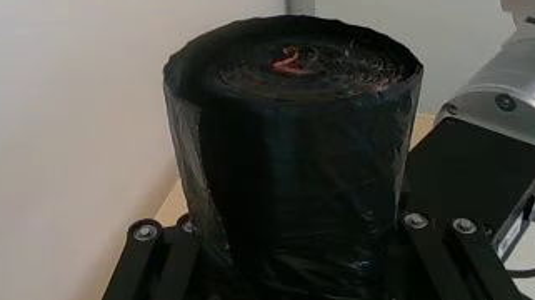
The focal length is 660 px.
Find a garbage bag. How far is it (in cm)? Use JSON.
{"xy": [297, 160], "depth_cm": 11.9}
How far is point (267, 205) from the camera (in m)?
0.125
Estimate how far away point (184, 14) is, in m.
0.598
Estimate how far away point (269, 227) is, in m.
0.127
